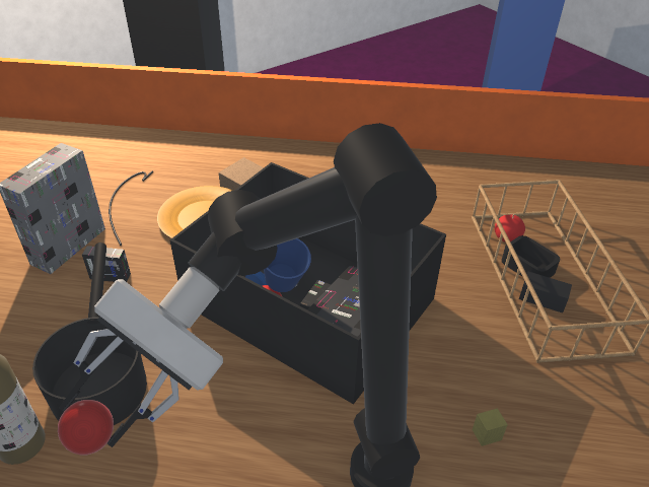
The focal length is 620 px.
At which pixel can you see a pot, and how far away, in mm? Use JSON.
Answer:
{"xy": [66, 348], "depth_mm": 1081}

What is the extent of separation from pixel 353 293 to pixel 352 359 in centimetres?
21.2

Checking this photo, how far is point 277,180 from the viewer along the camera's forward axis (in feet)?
4.32

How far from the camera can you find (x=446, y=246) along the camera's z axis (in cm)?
137.0

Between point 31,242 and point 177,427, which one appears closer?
point 177,427

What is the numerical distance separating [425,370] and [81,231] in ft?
2.54

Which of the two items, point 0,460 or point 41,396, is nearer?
point 0,460

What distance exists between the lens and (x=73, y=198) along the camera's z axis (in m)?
1.27

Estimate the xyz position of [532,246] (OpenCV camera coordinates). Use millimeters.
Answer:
(435, 5, 1330)

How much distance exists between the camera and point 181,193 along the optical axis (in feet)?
4.83

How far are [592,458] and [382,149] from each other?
717mm

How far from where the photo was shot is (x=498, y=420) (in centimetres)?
99.5

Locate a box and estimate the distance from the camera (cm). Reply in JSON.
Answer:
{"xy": [113, 264], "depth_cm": 123.5}

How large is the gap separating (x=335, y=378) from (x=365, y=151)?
583mm

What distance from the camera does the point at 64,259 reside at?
1.31m

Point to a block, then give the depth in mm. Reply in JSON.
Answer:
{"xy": [489, 426], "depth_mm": 987}

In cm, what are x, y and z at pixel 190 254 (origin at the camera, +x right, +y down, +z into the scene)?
(-23.9, 1.9, 110.2)

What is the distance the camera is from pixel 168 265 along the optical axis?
1311 millimetres

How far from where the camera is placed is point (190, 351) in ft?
2.36

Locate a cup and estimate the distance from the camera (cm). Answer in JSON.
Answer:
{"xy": [288, 266], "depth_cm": 119.6}

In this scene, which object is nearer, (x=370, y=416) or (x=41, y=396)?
(x=370, y=416)
